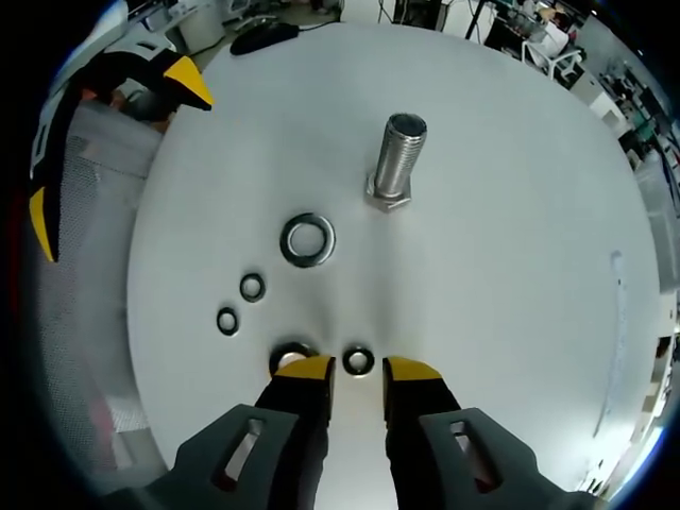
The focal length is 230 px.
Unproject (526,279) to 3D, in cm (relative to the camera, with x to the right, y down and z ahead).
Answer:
(13.7, 1.6, 13.4)

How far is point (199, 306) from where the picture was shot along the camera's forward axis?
130mm

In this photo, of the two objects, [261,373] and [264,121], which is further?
[264,121]

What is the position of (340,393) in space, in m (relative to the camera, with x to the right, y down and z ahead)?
(-0.005, 0.081, 0.120)

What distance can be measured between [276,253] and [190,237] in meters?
0.08

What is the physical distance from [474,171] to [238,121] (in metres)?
0.21

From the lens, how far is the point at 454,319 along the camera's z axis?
0.13 m

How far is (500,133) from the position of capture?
165 mm

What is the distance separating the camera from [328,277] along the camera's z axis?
13.5cm

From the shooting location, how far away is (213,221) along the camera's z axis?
0.469 feet

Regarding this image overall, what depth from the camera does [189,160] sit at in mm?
156

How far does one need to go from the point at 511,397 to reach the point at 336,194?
20.3 centimetres

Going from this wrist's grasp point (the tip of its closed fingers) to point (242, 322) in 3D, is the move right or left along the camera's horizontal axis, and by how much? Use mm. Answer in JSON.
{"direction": "left", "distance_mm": 71}

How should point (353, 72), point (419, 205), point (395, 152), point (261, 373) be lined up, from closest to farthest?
point (395, 152) → point (261, 373) → point (419, 205) → point (353, 72)

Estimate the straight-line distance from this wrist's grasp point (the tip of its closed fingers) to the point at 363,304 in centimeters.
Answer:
3.6

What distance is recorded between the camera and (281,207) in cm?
14.4

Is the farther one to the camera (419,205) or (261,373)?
(419,205)

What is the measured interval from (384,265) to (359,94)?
16.1 cm

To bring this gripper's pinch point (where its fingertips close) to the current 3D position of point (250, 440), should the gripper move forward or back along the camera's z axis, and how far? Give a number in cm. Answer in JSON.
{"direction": "back", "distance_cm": 8.0}

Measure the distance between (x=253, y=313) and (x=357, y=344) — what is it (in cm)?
6.7

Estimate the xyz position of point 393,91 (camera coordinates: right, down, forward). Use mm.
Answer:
(43, -162, 171)

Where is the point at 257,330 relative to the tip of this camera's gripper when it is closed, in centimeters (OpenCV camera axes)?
(-6.1, -1.7, 0.2)

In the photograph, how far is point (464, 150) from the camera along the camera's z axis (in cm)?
15.7

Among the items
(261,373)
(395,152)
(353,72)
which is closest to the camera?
(395,152)

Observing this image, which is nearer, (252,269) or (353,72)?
(252,269)

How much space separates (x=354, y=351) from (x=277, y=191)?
116 mm

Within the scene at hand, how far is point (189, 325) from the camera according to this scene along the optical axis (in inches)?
5.01
